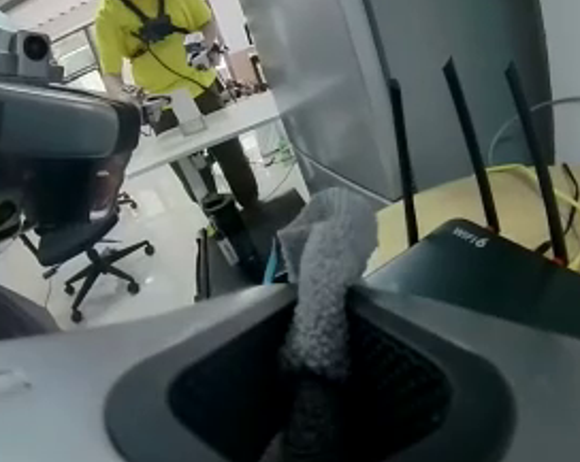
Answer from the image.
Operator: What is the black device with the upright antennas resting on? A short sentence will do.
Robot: It is resting on a light yellowish-tan surface.
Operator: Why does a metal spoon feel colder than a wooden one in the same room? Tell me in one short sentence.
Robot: Metal conducts heat away from your hand faster than wood does.
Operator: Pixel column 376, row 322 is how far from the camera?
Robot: 0.089 m
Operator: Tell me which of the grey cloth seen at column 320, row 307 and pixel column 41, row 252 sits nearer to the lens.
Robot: The grey cloth seen at column 320, row 307
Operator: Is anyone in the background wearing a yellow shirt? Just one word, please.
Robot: Yes
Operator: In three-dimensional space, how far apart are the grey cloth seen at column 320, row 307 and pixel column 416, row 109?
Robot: 0.472 m
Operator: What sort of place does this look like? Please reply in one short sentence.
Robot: It looks like an indoor workspace or lab with a pale, shiny floor.
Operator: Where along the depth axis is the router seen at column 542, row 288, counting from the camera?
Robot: 0.230 m
